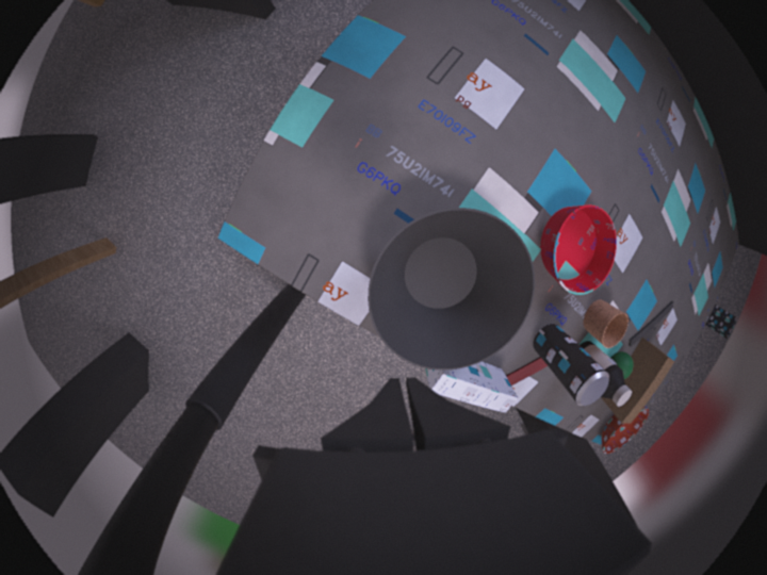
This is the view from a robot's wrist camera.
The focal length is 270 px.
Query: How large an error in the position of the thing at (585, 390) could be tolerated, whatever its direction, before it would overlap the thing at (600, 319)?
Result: 5 centimeters
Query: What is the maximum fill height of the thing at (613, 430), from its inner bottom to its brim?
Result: 5 centimeters
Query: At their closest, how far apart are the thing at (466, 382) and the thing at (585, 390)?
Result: 6 centimeters
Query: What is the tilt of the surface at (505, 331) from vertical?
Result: 26 deg
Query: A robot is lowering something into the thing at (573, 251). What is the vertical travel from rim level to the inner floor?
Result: 4 centimeters
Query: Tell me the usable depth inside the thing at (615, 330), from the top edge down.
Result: 5 centimeters
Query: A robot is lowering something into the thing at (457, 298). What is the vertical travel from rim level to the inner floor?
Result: 8 centimeters
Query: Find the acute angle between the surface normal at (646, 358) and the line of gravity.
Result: 90 deg
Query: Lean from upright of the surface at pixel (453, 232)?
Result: 27 deg
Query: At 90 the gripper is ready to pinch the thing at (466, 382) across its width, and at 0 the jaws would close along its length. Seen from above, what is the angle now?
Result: 26 deg
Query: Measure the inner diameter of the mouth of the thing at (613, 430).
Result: 16 centimeters
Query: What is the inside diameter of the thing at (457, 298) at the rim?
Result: 17 centimeters
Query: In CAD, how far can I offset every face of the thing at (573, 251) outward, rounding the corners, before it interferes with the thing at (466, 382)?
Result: 15 centimeters
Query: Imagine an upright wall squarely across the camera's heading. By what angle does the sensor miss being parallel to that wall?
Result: 70 deg
